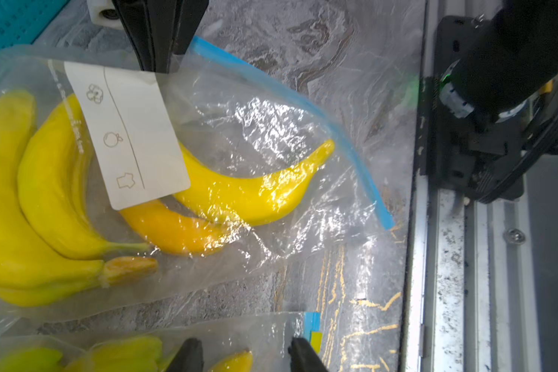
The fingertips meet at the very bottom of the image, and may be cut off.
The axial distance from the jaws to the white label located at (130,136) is 3.2 inches.
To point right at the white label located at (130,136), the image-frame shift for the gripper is up.
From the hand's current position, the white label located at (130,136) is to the left.
